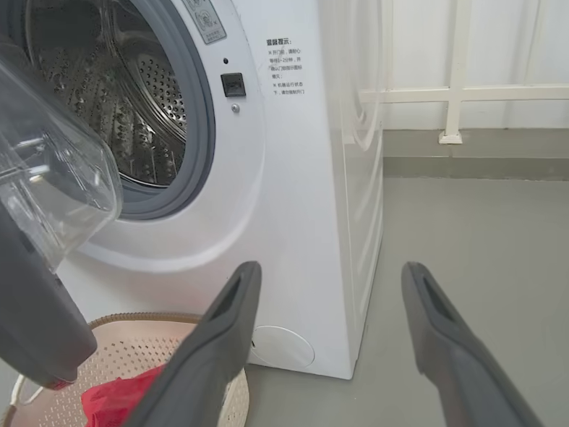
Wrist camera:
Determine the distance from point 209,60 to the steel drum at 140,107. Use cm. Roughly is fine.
41 centimeters.

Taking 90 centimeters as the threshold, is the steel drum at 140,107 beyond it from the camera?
No.

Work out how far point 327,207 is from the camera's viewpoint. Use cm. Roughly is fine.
34 centimeters.

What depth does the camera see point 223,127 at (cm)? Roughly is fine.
35 centimeters.

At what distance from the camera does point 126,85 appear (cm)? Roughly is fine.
66 centimeters.

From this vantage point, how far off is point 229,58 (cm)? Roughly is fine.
31 centimeters.

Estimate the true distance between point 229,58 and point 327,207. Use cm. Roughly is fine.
16 centimeters.

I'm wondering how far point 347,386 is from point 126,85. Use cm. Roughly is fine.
63 centimeters.

